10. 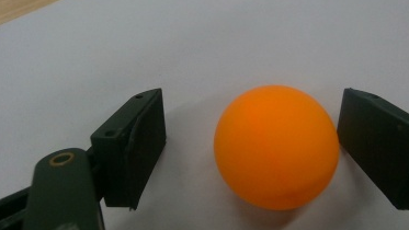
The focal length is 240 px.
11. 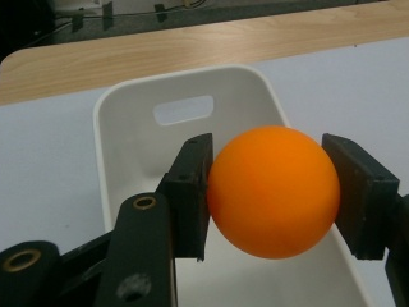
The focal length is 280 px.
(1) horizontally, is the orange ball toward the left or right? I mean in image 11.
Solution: right
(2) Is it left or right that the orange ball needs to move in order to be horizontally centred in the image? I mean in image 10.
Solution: left
